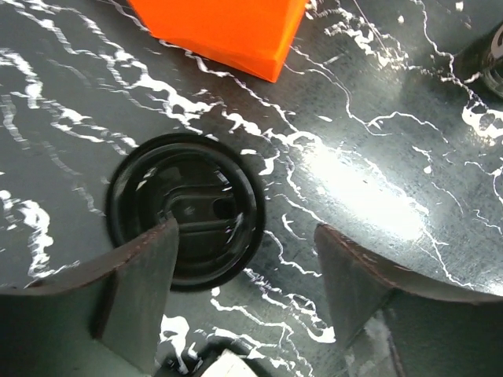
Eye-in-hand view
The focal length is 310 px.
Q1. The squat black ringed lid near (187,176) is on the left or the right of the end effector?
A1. Left.

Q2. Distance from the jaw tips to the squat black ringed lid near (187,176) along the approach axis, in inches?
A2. 1.7 in.

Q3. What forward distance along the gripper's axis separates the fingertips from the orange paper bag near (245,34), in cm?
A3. 10.8 cm.

